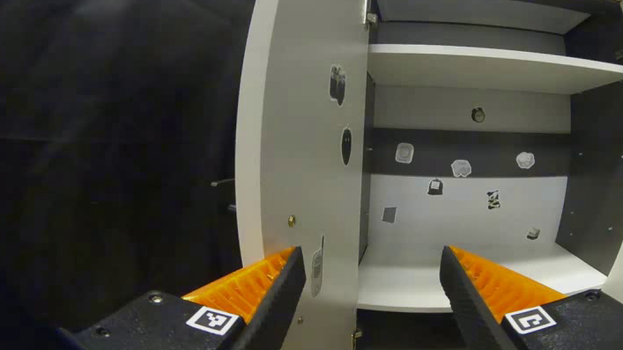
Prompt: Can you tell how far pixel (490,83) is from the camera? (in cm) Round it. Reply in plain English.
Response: The camera sees pixel (490,83) at a depth of 45cm.

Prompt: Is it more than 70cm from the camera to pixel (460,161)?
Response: No.

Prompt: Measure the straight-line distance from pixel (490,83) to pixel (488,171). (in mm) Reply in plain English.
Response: Between pixel (490,83) and pixel (488,171), the distance is 220mm.

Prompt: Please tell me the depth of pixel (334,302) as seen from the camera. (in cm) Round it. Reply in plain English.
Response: The estimated depth of pixel (334,302) from the camera is 29cm.

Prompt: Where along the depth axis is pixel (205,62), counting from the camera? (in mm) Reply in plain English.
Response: The z-distance from the camera to pixel (205,62) is 654mm.

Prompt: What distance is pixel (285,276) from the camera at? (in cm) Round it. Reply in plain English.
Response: Relative to the camera, pixel (285,276) sits at a depth of 12cm.

